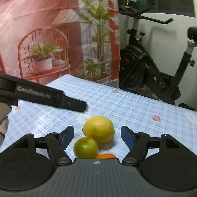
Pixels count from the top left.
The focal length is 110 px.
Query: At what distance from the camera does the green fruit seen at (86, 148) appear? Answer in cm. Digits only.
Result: 17
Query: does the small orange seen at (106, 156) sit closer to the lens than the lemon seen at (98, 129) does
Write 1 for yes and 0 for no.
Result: 1
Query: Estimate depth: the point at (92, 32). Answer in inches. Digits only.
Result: 33
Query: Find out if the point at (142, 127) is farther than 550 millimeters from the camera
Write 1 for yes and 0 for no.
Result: 0
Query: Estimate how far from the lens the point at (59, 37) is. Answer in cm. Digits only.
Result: 73
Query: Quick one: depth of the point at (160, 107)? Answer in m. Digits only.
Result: 0.32
